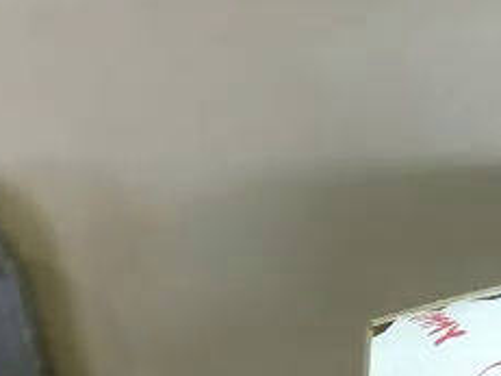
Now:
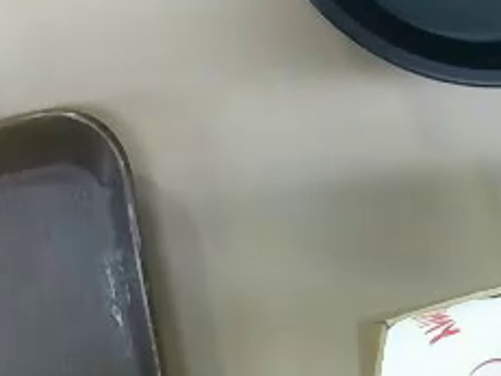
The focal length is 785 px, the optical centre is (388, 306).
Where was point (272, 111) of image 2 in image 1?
[216, 179]
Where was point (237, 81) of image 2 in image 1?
[169, 139]
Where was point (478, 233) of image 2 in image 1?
hidden
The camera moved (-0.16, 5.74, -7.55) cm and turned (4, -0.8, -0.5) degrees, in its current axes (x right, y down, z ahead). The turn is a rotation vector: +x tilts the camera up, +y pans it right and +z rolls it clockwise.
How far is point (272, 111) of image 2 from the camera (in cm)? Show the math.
Same point in image 1: (216, 179)
Lens distortion: small
Corrected for the turn = (216, 179) rotated by (-4, 0.8, 0.5) degrees = (230, 234)
Disparity in y = 234 − 111 = 123 px
Pixels from centre = 234 − 306 = -72 px
Depth = (focal length × move down − pixels from centre × move ahead) ÷ disparity = (785 × 5.74 − (-72) × (-7.55)) ÷ 123 = (4505.9 − 543.6) ÷ 123 = 3962.3 ÷ 123 = 32.2 cm
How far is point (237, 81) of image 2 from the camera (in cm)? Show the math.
Same point in image 1: (169, 139)
Lens distortion: too large to triangulate
Depth ≈ 31.3 cm
